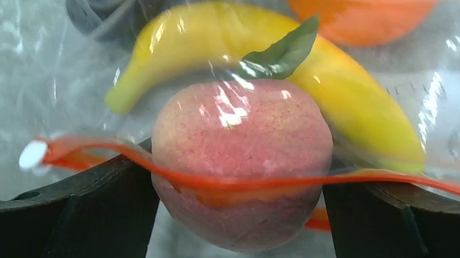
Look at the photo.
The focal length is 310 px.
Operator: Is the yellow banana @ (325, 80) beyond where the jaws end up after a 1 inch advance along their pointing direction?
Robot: no
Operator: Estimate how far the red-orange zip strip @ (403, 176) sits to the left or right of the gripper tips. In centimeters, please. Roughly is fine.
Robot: The lateral shift required before the jaws line up with the red-orange zip strip @ (403, 176) is 5 centimeters to the right.
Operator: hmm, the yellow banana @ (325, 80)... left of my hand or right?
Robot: Aligning the TCP with the yellow banana @ (325, 80) requires a shift to the right.
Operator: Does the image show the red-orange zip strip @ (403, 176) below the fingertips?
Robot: Yes.
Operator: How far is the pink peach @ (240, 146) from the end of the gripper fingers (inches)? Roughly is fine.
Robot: The pink peach @ (240, 146) sits 2 inches from the gripper's fingertips.
